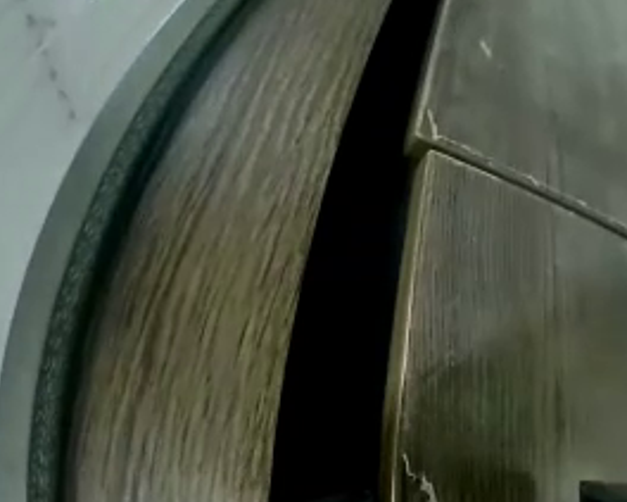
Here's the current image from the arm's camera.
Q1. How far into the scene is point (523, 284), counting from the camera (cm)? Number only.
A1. 11.1

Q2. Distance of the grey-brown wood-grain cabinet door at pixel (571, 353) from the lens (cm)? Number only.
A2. 10.3

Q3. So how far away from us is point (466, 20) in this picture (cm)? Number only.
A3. 16.4

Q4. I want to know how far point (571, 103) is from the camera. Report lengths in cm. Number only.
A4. 15.8

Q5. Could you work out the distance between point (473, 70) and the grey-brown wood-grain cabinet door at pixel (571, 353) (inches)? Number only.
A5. 5.3

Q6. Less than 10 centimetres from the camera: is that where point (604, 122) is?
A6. No.

